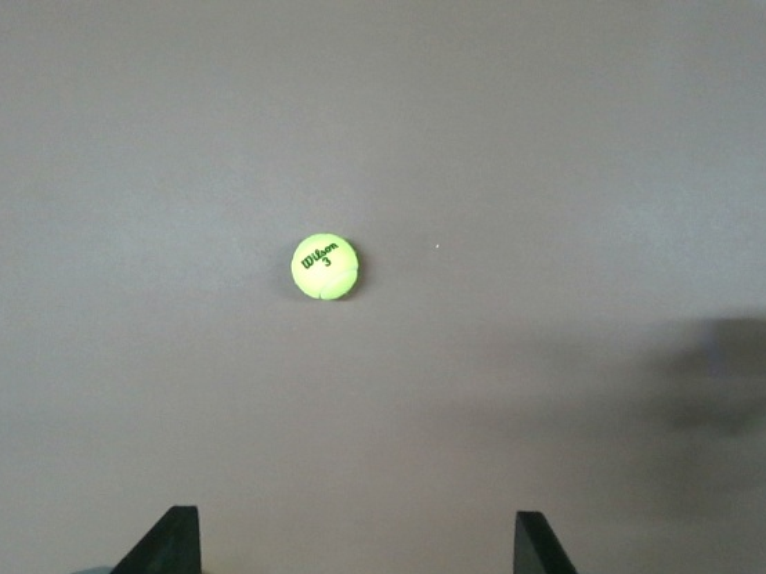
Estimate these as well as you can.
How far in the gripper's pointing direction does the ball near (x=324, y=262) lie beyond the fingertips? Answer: Something like 382 millimeters.
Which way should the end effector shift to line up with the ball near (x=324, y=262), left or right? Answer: Left for the ball near (x=324, y=262).
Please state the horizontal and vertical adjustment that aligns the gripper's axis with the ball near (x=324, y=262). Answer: Shift 57 millimeters to the left and 105 millimeters up.
